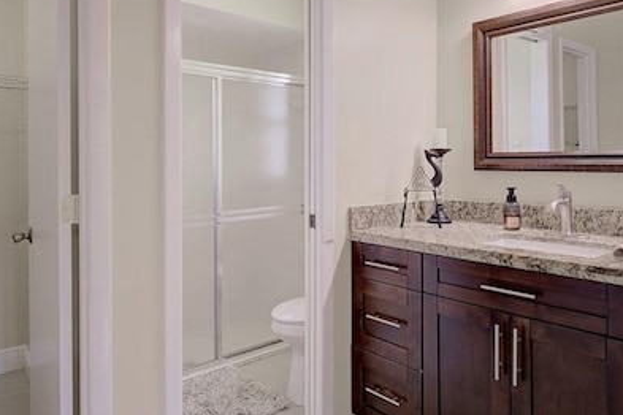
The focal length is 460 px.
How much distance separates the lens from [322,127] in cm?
201

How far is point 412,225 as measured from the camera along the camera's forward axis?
7.56 feet

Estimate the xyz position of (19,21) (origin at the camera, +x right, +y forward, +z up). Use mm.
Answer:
(-1811, 2800, 1164)

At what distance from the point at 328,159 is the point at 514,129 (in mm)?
974

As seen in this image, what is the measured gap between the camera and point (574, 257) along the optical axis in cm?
149

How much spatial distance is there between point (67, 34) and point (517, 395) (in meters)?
1.92

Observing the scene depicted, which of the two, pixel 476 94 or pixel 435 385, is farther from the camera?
pixel 476 94

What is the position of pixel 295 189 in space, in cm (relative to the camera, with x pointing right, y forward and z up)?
(-11, 343, 15)

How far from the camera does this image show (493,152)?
7.60ft

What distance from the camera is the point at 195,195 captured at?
2.96 metres

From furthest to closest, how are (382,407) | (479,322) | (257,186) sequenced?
(257,186) > (382,407) > (479,322)

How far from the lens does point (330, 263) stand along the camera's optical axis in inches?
83.5

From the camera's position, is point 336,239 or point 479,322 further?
point 336,239

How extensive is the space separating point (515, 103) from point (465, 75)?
1.03 feet

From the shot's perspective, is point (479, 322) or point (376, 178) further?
point (376, 178)

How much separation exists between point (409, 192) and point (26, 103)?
2391mm

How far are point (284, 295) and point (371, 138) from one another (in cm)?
167

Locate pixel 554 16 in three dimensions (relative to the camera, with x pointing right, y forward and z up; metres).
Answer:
(1.12, 2.02, 0.88)

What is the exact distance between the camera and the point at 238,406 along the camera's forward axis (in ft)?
8.25

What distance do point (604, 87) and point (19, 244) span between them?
3.33 m

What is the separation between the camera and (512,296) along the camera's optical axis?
1596 mm

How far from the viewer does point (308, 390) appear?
217 cm

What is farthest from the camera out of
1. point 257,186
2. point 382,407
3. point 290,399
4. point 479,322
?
point 257,186
